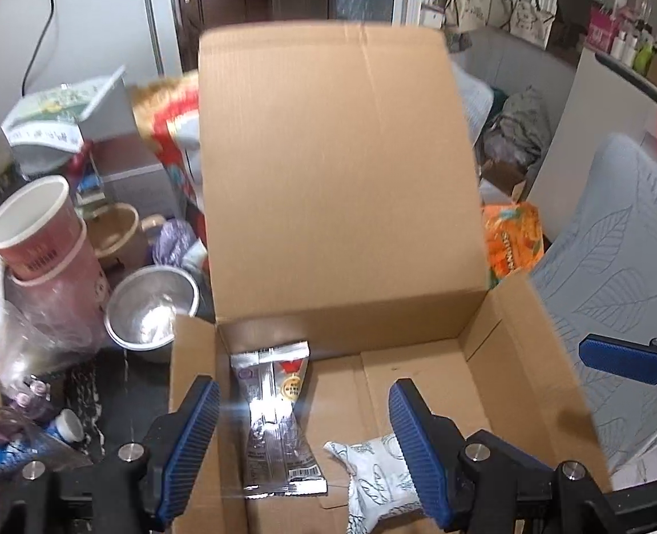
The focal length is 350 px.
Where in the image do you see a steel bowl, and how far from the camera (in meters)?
(150, 314), 0.332 meters

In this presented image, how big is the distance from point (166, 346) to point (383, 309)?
191mm

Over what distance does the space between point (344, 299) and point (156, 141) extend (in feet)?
0.644

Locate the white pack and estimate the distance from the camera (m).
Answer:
(373, 482), 0.215 m

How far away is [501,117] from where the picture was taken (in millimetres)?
1587

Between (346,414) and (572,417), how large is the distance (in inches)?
7.57

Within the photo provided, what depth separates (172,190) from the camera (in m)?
0.382

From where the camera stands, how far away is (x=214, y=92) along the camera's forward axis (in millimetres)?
248

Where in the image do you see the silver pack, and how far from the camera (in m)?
(276, 420), 0.244 m

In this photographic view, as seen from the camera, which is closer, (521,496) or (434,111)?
(521,496)

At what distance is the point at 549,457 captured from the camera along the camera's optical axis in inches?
7.79

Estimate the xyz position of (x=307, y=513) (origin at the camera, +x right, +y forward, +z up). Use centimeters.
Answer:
(-1.3, 23.1, -19.7)

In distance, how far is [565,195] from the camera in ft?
4.292

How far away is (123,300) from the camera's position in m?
0.309

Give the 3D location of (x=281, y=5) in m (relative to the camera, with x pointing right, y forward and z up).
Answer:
(-0.369, 2.561, 2.427)

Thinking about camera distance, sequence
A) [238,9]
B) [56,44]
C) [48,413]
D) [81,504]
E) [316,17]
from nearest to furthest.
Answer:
[81,504], [48,413], [56,44], [316,17], [238,9]

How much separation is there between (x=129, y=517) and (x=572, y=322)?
1.993 ft

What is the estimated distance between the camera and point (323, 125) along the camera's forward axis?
0.260 meters

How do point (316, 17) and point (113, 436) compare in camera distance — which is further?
point (316, 17)

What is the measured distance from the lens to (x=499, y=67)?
5.387 ft

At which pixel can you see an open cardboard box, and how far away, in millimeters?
(347, 191), 263 millimeters
